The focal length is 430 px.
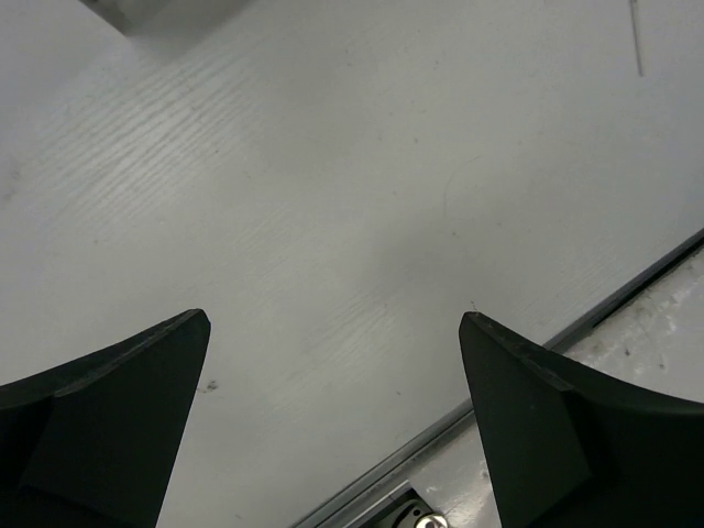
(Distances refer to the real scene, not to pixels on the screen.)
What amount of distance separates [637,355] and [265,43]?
37.9 cm

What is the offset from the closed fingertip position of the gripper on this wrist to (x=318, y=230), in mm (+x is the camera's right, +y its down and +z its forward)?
(-15, -45, 157)

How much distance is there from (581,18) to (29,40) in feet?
1.188

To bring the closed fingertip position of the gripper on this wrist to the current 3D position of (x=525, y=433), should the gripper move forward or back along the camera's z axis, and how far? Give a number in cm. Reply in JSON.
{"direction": "back", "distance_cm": 5.5}

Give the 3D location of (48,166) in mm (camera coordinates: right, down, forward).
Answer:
(-195, -68, 277)

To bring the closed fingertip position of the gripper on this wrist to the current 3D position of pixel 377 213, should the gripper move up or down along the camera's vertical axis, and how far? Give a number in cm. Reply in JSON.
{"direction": "up", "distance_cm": 5.8}

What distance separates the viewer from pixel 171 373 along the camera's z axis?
0.120 metres

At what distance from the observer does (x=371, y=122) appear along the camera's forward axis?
0.970 feet

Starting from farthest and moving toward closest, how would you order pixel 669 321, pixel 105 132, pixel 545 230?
1. pixel 669 321
2. pixel 545 230
3. pixel 105 132

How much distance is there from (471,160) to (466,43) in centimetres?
7.8

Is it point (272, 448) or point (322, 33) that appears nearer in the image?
point (322, 33)

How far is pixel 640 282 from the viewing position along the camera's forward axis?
0.348 m

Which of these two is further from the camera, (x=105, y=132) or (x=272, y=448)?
(x=272, y=448)

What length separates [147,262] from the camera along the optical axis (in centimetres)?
29.8

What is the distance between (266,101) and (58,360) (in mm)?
234

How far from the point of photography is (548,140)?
1.025 feet

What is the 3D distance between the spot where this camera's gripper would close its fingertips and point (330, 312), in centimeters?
17.2

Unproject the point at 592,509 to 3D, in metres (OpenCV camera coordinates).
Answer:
(0.042, 0.041, 0.072)

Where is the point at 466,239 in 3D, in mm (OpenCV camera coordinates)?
(89, -23, 321)

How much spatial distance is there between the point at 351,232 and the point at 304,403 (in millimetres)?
137

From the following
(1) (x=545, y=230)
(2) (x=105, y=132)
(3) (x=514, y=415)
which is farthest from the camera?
(1) (x=545, y=230)

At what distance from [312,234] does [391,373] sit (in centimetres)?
12.5

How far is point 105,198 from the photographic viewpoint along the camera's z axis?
285 millimetres

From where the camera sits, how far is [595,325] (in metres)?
0.350

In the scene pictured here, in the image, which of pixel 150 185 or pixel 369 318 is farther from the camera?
pixel 369 318

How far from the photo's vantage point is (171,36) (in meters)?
0.270

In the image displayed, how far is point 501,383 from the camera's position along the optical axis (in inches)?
4.27
